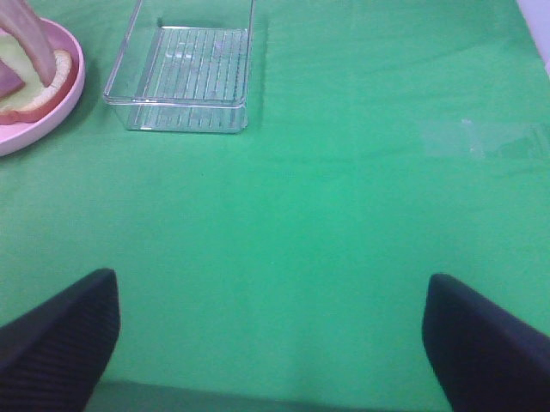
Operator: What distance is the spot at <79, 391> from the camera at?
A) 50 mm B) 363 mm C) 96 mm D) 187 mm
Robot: C) 96 mm
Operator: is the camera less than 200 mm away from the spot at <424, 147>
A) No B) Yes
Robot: A) No
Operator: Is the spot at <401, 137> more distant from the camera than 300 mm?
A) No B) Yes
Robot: B) Yes
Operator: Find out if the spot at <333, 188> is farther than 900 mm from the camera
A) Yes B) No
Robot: B) No
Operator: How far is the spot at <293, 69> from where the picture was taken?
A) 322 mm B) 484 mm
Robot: B) 484 mm
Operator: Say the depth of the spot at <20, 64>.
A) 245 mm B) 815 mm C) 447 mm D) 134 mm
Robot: C) 447 mm
